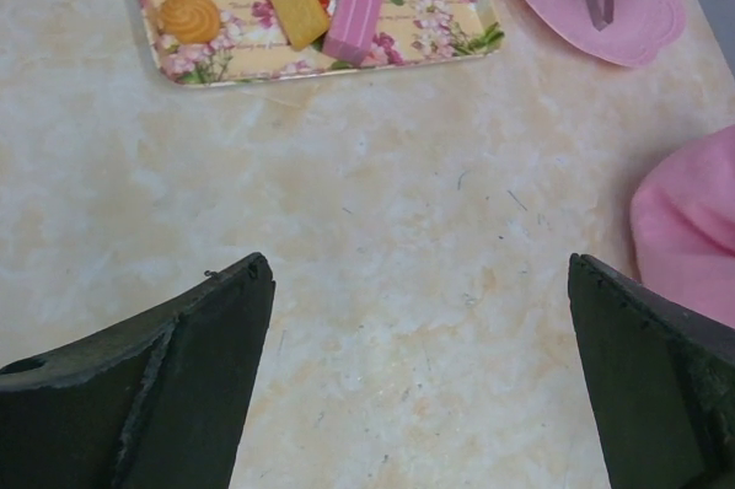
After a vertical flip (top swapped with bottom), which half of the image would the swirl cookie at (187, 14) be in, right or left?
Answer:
left
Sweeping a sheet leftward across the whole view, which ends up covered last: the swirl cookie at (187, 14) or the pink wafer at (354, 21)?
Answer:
the swirl cookie
